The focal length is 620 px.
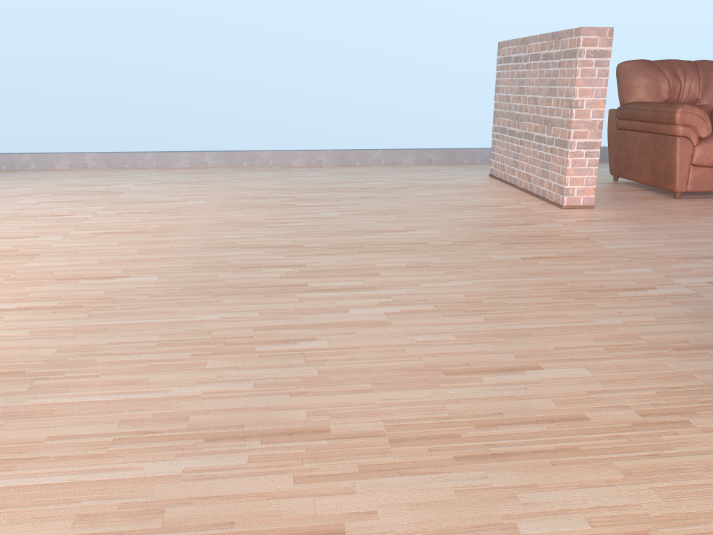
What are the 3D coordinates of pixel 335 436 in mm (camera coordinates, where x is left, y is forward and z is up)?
(47, 1373, -375)

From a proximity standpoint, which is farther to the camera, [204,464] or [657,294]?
[657,294]

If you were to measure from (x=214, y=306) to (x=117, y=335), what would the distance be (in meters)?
0.36

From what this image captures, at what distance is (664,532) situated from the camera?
108 cm

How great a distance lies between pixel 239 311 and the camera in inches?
83.3

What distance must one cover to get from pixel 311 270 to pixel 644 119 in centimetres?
299

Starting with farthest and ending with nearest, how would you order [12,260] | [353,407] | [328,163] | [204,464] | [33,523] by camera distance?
[328,163]
[12,260]
[353,407]
[204,464]
[33,523]

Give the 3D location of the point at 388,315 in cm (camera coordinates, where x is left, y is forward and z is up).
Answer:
(-11, 208, -16)

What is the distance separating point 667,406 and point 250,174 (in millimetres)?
4234

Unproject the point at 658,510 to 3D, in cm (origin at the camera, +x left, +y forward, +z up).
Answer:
(-56, 114, -45)

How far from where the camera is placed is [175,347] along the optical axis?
1827 mm

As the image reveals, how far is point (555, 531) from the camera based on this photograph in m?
1.08

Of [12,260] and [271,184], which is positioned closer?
[12,260]

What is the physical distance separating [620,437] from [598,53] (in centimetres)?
286

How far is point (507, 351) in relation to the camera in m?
1.81

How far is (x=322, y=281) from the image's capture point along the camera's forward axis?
2.44 m

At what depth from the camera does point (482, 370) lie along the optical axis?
1.69 meters

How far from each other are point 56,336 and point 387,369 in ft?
3.41

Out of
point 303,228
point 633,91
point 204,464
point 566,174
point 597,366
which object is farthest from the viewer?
point 633,91

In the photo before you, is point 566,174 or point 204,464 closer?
point 204,464

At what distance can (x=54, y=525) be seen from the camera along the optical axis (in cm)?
110

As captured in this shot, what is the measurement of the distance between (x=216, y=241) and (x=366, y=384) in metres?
1.66

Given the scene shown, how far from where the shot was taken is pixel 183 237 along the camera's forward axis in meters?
3.11
